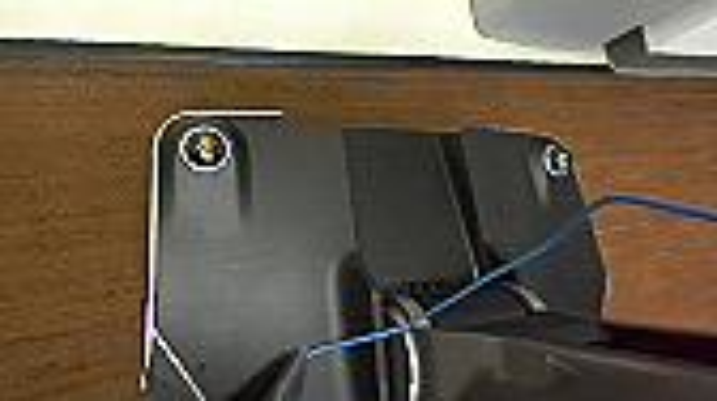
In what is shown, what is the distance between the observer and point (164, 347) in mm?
377

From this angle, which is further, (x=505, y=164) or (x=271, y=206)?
(x=505, y=164)

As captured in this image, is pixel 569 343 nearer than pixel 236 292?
Yes

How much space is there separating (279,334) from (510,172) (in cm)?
41.4

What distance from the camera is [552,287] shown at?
57.2 centimetres

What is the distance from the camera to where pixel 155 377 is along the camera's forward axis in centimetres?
37.6

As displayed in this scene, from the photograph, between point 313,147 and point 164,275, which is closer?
point 164,275

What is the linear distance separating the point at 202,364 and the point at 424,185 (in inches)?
14.60

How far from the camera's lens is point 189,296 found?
40.0 centimetres

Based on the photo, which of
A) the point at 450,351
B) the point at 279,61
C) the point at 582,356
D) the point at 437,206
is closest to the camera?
the point at 582,356

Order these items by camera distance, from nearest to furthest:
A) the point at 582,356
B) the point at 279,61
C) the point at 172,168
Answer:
the point at 582,356, the point at 172,168, the point at 279,61

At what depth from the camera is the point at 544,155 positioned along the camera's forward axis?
0.630m

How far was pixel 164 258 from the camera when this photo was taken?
1.315ft

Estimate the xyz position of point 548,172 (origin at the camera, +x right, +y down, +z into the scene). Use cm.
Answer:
(30.8, -4.5, 62.8)

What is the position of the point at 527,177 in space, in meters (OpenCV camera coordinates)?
(0.267, -0.037, 0.613)

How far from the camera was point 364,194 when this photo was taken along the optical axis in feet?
1.763

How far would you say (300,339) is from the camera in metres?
0.417

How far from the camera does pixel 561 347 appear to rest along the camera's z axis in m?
0.265

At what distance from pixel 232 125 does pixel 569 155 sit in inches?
21.27

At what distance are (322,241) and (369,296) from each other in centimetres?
8.6

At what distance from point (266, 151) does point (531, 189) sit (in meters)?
0.409

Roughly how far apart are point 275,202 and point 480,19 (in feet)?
2.439

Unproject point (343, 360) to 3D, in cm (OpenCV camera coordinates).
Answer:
(-1.6, 17.3, 41.8)
